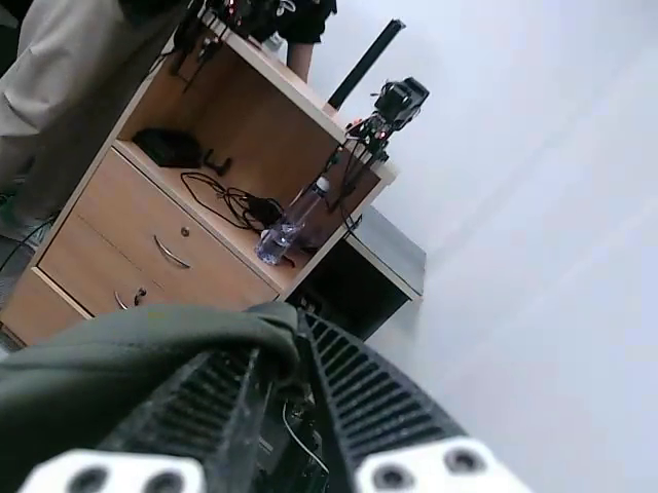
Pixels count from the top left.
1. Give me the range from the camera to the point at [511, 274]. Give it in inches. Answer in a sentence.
Relative to the camera, the point at [511, 274] sits at a depth of 58.0 inches.
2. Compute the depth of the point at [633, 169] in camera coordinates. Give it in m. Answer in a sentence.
The point at [633, 169] is at a depth of 1.419 meters.
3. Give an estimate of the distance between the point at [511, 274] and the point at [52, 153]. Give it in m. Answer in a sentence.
The segment joining the point at [511, 274] and the point at [52, 153] has a length of 1.314 meters.
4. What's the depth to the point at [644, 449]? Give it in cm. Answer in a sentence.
From the lens, the point at [644, 449] is about 130.3 centimeters away.
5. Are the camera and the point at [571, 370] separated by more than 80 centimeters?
yes
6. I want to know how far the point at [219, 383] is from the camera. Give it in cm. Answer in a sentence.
Measured from the camera, the point at [219, 383] is 9.8 centimeters away.
